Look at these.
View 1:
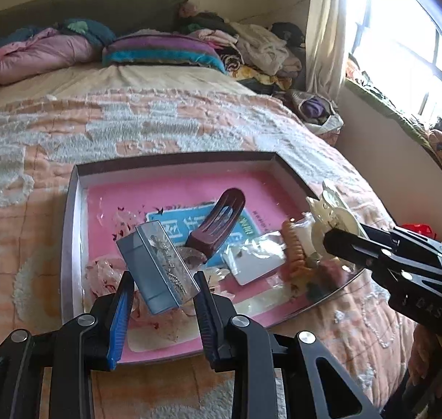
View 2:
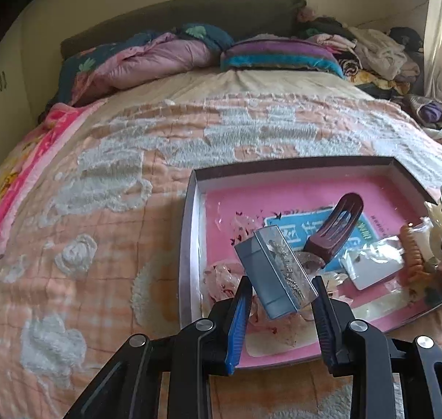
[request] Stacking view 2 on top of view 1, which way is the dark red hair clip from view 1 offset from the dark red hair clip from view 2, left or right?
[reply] Left
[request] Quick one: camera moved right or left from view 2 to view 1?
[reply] Right
